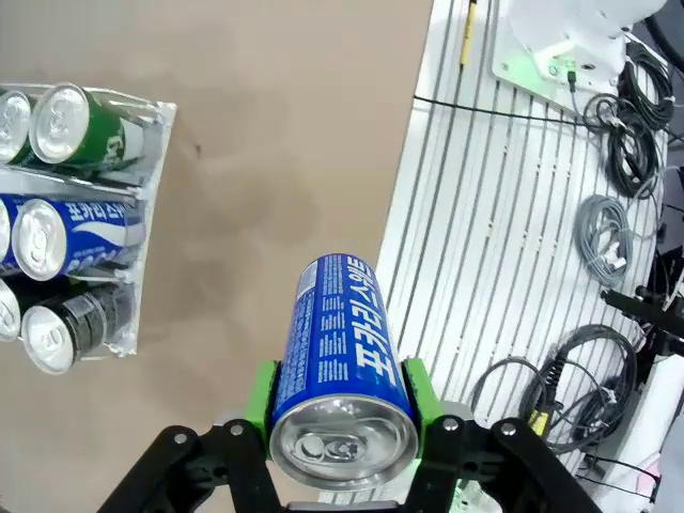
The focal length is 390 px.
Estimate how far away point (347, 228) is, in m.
0.357
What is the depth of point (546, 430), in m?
0.518
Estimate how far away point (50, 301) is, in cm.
22.8
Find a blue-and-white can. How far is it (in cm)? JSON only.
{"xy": [343, 435], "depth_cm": 11.1}
